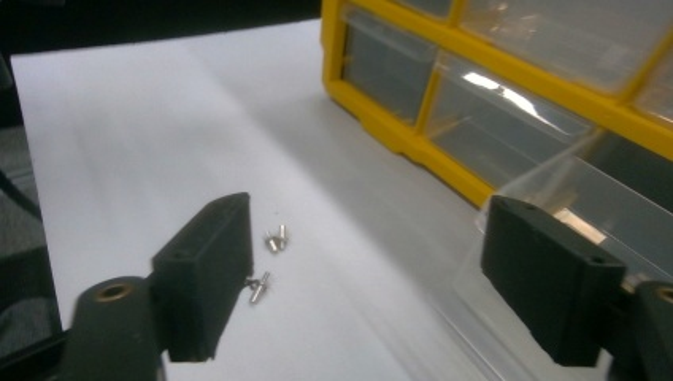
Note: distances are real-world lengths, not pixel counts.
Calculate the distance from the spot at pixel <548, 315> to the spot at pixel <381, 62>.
approx 294 mm

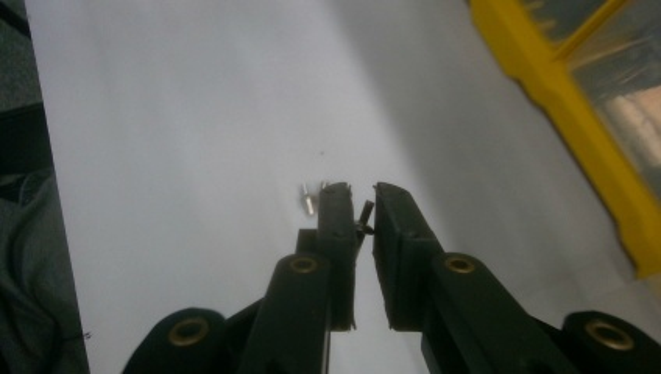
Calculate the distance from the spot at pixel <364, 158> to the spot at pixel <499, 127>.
approx 89 mm

